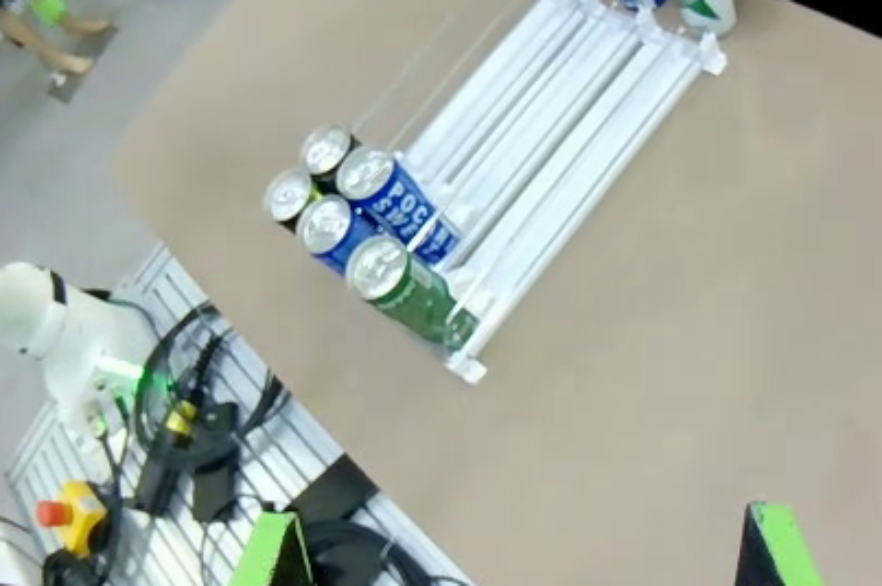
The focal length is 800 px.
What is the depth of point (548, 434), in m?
0.64
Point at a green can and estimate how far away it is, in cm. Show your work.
Location: (388, 276)
Edges: (392, 318), (433, 269)
Size in the image = sqrt((433 - 392)^2 + (318 - 269)^2) = 64 px
Actual size ≈ 4.9 cm
Distance = focal length * actual size / size in the image = 800 * 4.9 / 64 = 61.3 cm
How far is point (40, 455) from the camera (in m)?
1.06
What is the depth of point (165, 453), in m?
0.93
